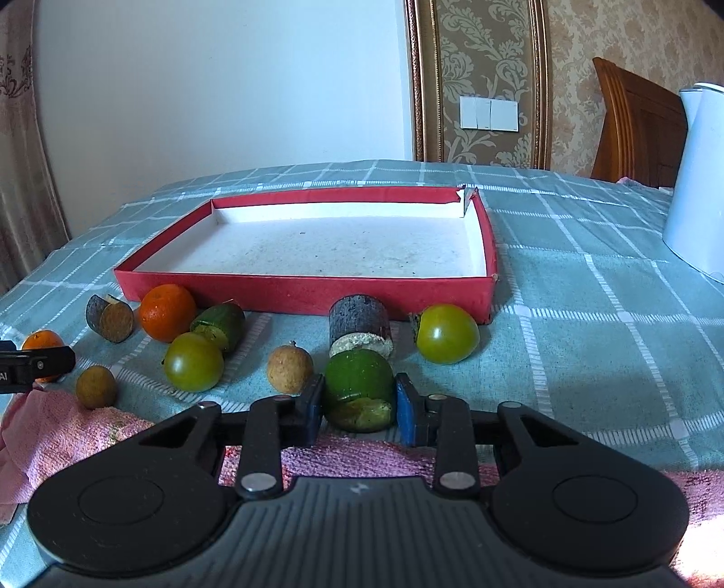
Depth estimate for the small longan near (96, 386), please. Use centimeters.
15.1 centimeters, roughly.
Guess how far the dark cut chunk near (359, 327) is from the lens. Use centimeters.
Estimated at 16.6 centimeters.
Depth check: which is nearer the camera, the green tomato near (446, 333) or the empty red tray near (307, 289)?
Pretty sure it's the green tomato.
